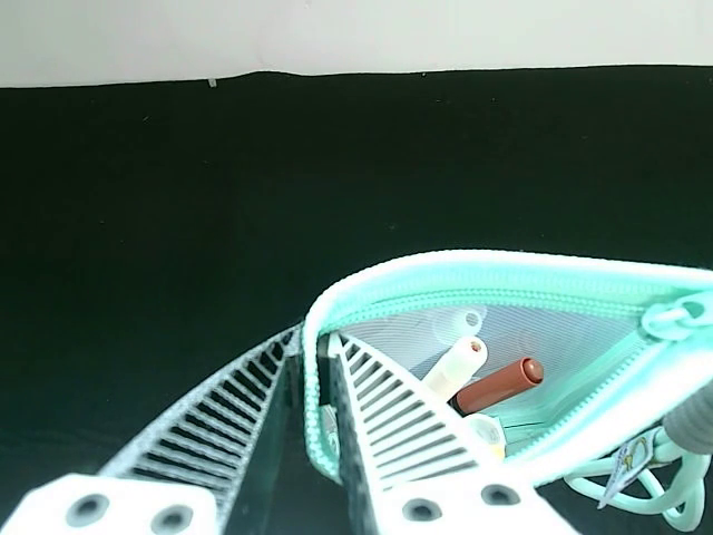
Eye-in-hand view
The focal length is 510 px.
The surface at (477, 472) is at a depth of 0.083 meters.
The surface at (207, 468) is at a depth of 0.086 meters.
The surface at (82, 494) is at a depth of 0.074 meters.
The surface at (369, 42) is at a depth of 0.326 meters.
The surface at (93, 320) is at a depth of 0.288 meters.
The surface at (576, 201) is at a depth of 0.315 meters.
